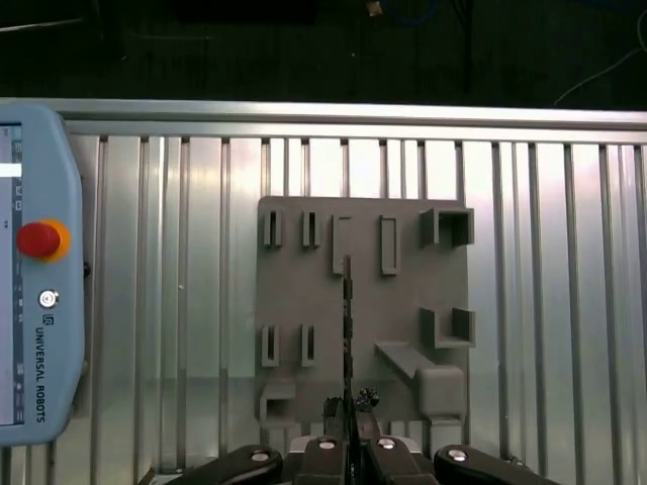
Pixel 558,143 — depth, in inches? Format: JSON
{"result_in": 16.5}
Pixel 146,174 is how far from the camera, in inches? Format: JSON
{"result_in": 15.5}
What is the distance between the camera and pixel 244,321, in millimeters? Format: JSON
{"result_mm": 387}
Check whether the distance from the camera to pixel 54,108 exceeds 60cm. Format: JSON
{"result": false}
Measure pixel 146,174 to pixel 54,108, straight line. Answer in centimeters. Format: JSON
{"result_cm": 10.6}
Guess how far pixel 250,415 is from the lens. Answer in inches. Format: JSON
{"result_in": 15.1}
